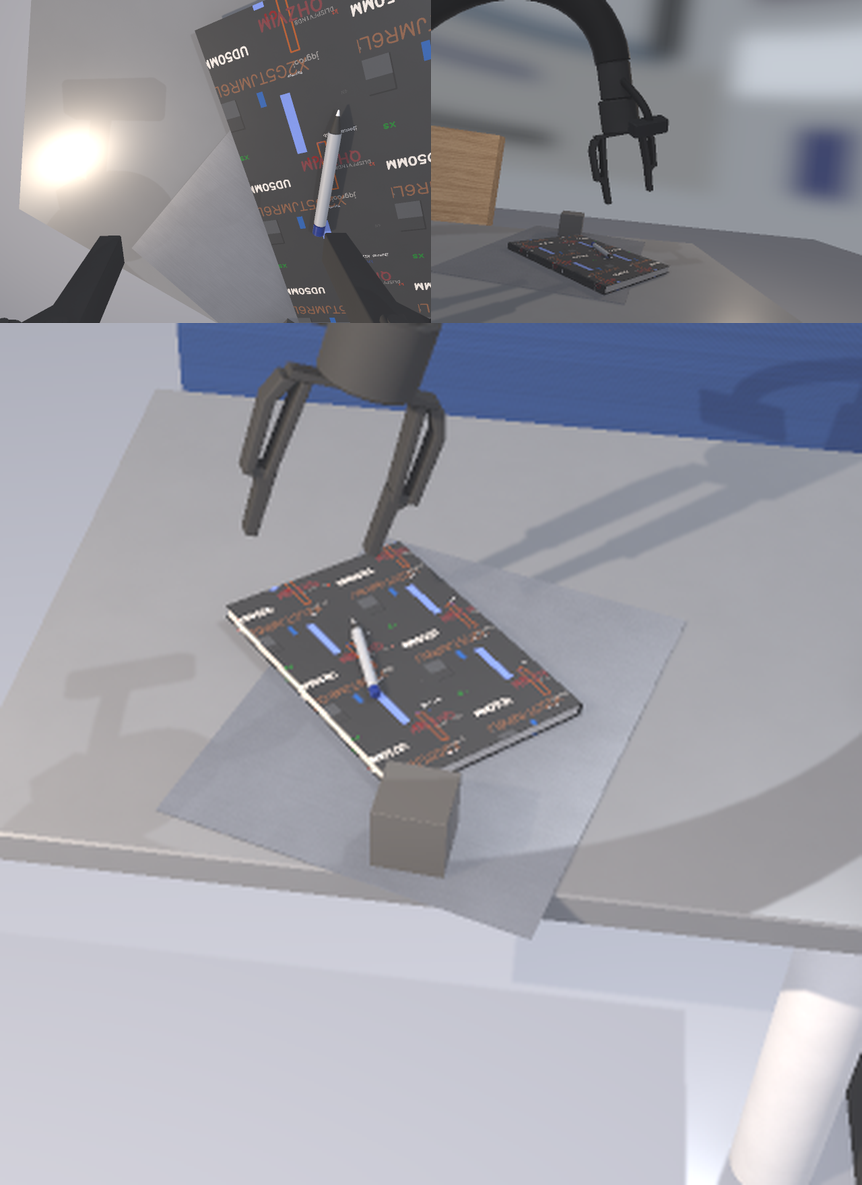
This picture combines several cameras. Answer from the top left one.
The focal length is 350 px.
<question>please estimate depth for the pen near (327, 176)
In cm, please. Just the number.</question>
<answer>22.4</answer>
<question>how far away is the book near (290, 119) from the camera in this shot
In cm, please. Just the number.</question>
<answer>22.6</answer>
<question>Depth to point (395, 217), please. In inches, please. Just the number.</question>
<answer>9.0</answer>
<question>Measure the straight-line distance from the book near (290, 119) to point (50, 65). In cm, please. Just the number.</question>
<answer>20.7</answer>
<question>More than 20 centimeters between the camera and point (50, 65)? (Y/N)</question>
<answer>Y</answer>
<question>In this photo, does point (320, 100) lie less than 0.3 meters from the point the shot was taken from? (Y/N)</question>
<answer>Y</answer>
